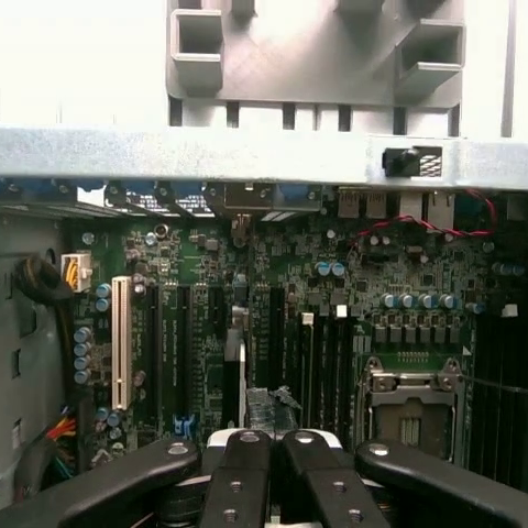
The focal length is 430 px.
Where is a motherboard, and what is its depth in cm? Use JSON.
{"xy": [345, 307], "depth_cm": 27.8}
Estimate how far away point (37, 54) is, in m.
0.297
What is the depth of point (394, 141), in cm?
14.1
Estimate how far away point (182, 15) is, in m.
0.254
